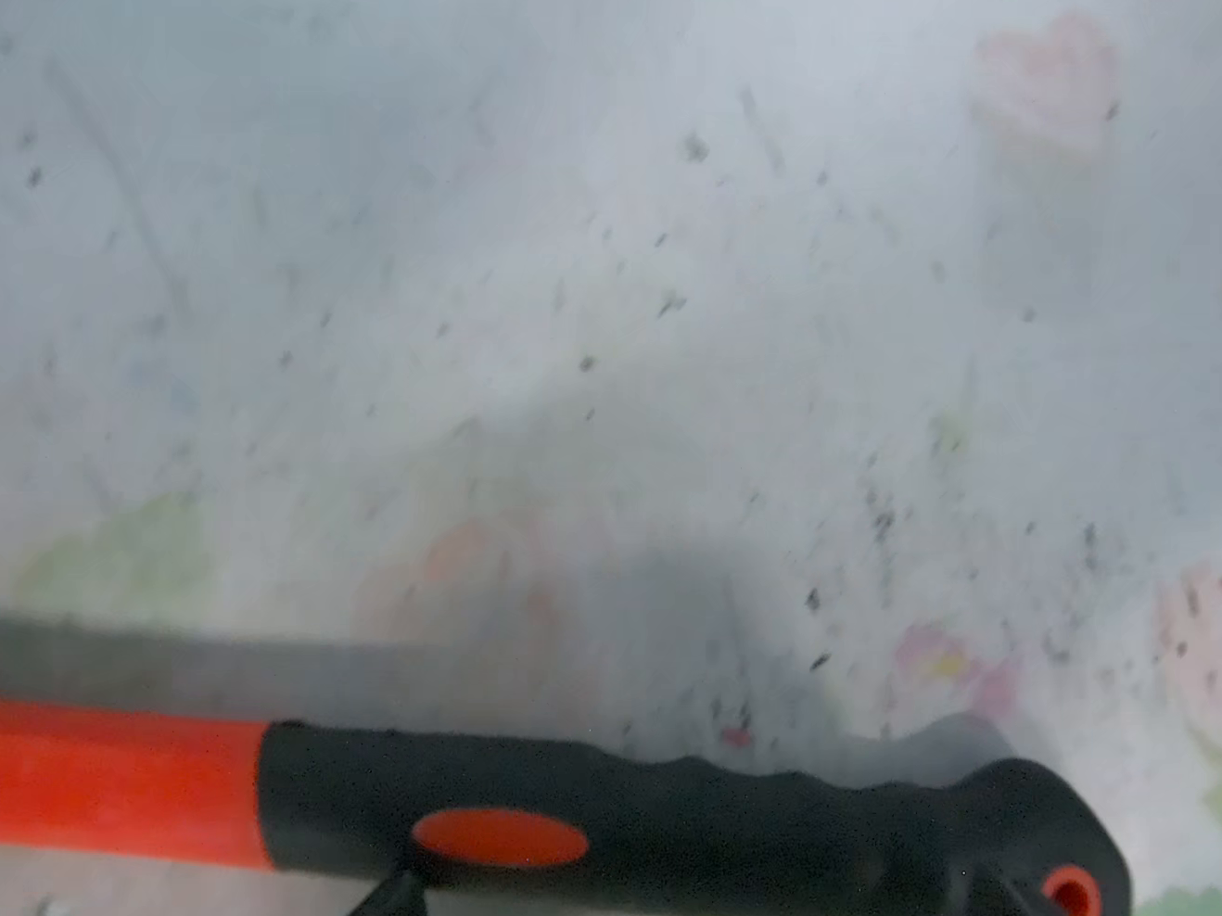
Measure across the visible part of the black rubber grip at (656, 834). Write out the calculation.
Real size ≈ 13.7 cm
Edge pixels: (259, 812), (1124, 862)
Size in pixels = √((1124 - 259)² + (862 - 812)²) = 866 px
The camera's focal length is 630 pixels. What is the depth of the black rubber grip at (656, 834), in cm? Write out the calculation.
Distance from the camera = focal length × real size / size in pixels = 630 × 13.7 / 866 = 10.0 cm
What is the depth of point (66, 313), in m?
0.109
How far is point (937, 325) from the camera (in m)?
0.134
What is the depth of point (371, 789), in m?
0.089
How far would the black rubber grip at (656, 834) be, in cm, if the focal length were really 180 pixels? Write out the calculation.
Distance from the camera = focal length × real size / size in pixels = 180 × 13.7 / 866 = 2.8 cm
